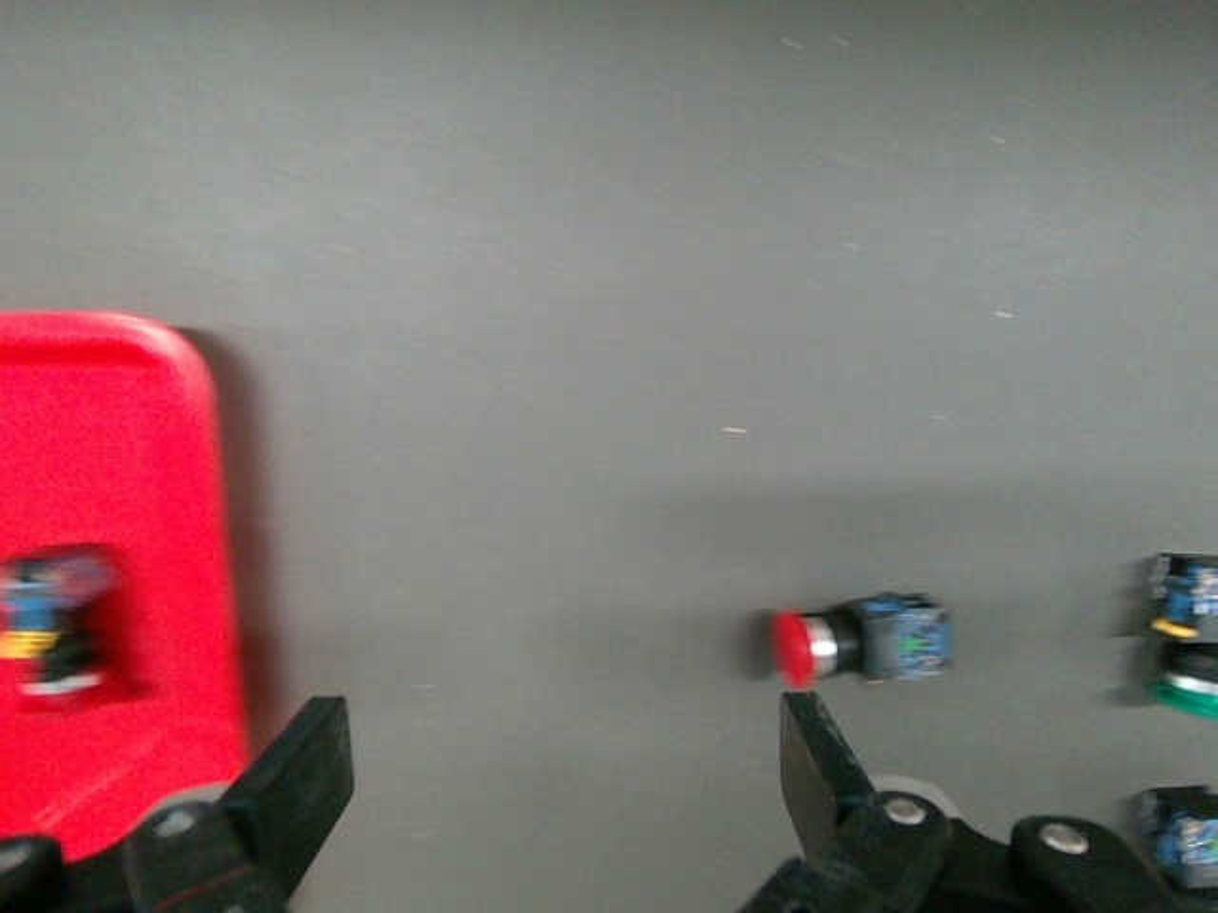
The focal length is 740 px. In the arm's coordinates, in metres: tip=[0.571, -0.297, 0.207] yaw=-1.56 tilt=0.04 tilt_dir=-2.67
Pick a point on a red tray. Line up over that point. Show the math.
Red tray: at (107, 400)
Going straight down, the gripper lands at: (587, 533)
Error right in the picture ≈ -0.233 m
Error up in the picture ≈ 0.074 m
Picture right, in the arm's axes = (cos(yaw), sin(yaw)) = (cos(-1.56), sin(-1.56)) = (0.011, -1.000)
Picture up, in the arm's axes = (-sin(yaw), cos(yaw)) = (1.000, 0.011)
Move = error right * picture right + error up * picture up = -0.233 * (0.011, -1.000) + 0.074 * (1.000, 0.011) = (0.071, 0.234) m
Target = tip + move = (0.571, -0.297) + (0.071, 0.234) = (0.642, -0.063) m
Length of the move = sqrt(0.071^2 + 0.234^2) = 0.245 m
Lined up already (within 0.02 m)? 0.245 >= 0.02, so no
